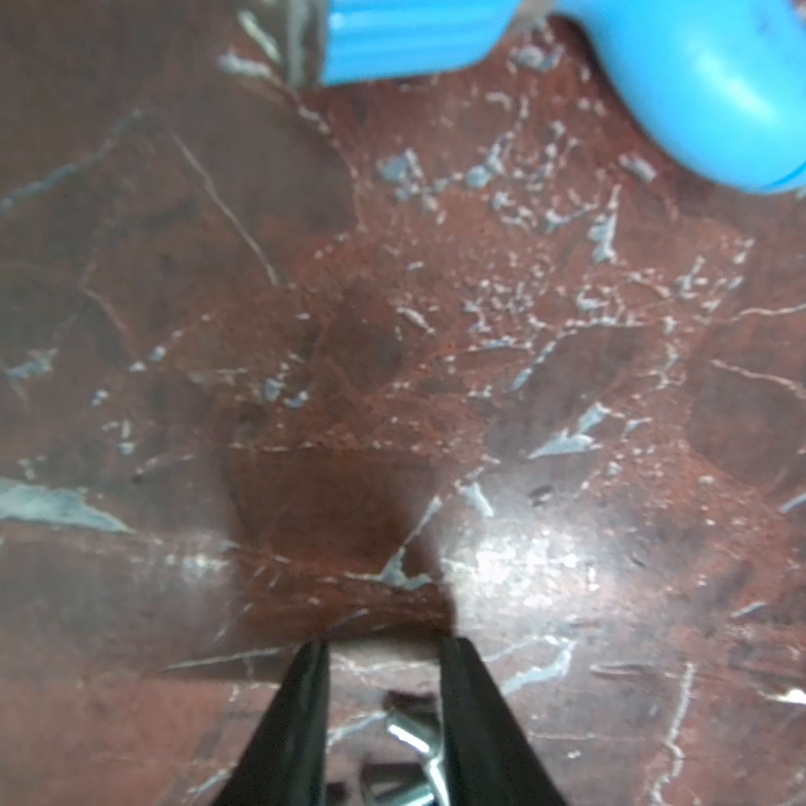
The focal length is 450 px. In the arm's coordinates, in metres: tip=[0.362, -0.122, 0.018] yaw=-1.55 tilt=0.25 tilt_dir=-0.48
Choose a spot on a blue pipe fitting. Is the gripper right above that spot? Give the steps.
Blue pipe fitting: pixel (750, 91)
Where the gripper would land: (384, 649)
Gap right in the image ≈ 0.045 m
Gap up in the image ≈ 0.094 m
Image right, in the arm's axes = (cos(yaw), sin(yaw)) = (cos(-1.55), sin(-1.55)) = (0.021, -1.000)
Image up, in the arm's axes = (-sin(yaw), cos(yaw)) = (1.000, 0.021)
Move = gap right × image right + gap up × image up = 0.045 × (0.021, -1.000) + 0.094 × (1.000, 0.021) = (0.095, -0.043) m
Goal = tip + move = (0.362, -0.122) + (0.095, -0.043) = (0.457, -0.165) m
Distance to move = √(0.095² + (-0.043)²) = 0.104 m
Lined up (within 0.02 m)? 0.104 ≥ 0.02, so no
